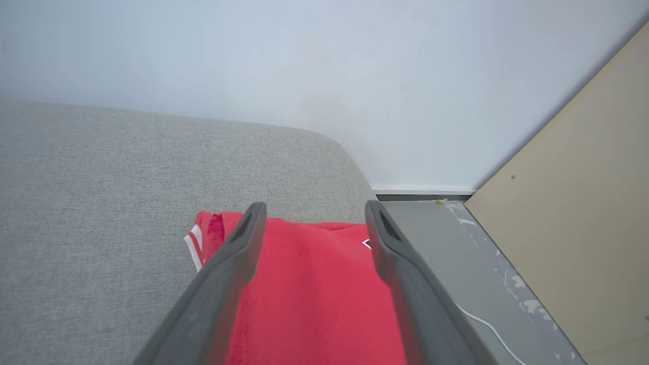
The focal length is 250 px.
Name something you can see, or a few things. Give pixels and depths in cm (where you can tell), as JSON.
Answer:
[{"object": "beige board", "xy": [583, 227], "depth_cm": 67.6}, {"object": "thin white cable", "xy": [487, 324]}, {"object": "pale wall", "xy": [253, 61], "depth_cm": 42.9}]

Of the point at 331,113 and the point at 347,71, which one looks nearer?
the point at 347,71

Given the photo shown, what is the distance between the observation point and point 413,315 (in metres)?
0.07

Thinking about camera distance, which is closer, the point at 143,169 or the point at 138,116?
the point at 143,169

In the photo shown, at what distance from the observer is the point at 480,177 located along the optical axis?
2.952 ft

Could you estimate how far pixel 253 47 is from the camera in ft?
1.36

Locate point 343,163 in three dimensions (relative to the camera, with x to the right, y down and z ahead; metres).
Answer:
(0.028, -0.056, 0.382)

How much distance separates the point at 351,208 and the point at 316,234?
0.12 m

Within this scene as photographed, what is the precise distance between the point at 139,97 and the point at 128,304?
1.315 ft

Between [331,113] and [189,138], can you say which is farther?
[331,113]

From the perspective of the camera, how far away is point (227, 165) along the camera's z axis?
279 mm

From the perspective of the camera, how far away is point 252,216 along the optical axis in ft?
0.31

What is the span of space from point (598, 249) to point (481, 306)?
0.35 meters

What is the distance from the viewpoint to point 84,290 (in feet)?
0.50

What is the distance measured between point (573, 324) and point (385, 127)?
816 millimetres

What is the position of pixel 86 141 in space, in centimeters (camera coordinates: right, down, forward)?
(-23.4, -5.8, 23.5)

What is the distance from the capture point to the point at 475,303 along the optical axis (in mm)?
683

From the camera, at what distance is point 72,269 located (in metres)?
0.16
